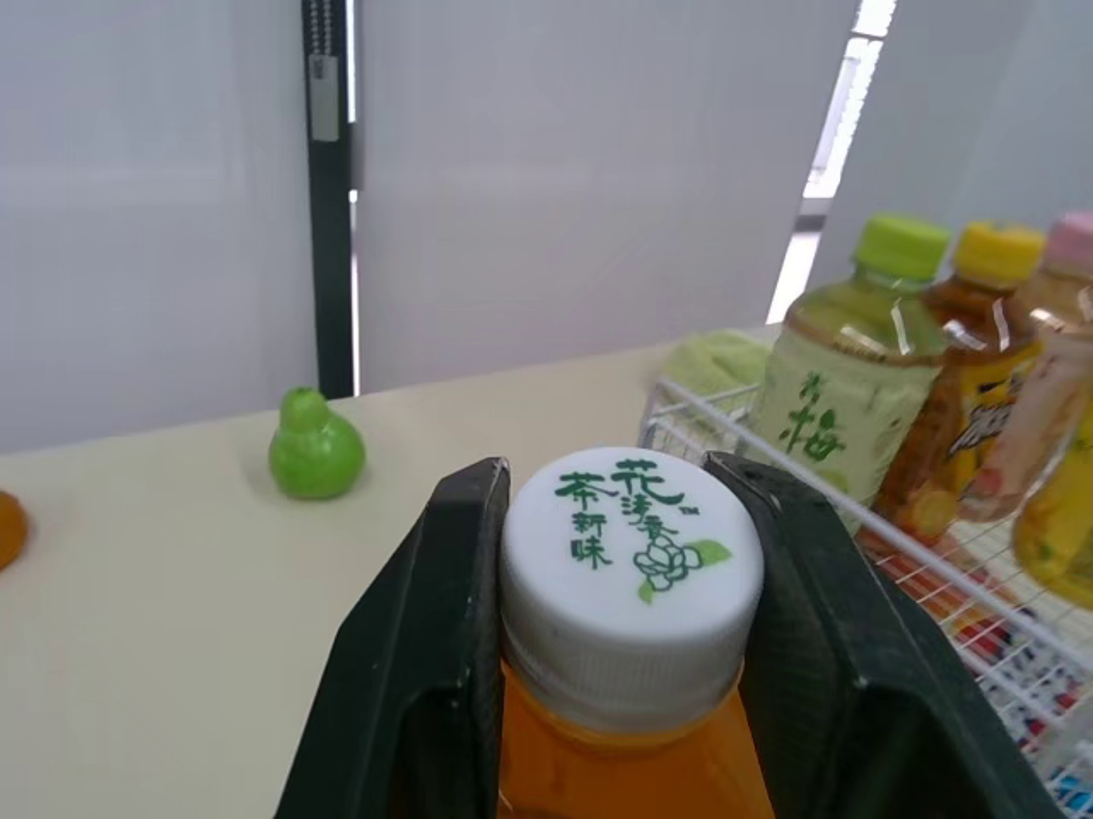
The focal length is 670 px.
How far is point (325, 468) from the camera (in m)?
0.520
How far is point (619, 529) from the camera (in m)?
0.078
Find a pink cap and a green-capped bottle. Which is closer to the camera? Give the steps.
Pink cap: pixel (1068, 246), depth: about 28.3 cm
Green-capped bottle: pixel (856, 359), depth: about 24.8 cm
Depths: 24.8 < 28.3
Closer: green-capped bottle
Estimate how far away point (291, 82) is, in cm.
63.1
